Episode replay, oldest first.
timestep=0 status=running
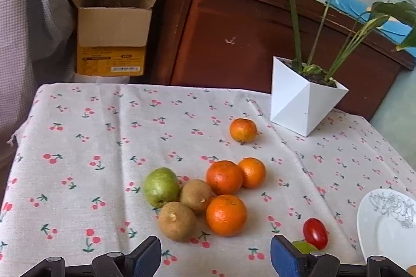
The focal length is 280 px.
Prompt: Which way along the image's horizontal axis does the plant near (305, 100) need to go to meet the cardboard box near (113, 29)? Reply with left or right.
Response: left

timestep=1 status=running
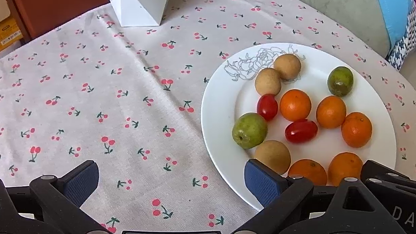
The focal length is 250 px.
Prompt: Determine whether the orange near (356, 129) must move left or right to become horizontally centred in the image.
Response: left

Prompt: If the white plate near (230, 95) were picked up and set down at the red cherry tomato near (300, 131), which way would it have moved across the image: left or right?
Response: right

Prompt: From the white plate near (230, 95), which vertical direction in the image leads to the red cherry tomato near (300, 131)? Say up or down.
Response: down

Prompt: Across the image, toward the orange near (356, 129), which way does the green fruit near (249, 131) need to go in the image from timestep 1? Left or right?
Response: right

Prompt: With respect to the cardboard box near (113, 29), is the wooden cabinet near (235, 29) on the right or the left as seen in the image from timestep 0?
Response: right

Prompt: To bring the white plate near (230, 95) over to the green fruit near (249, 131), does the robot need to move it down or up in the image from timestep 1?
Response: down

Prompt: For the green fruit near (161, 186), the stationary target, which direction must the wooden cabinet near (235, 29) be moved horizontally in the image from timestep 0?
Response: left

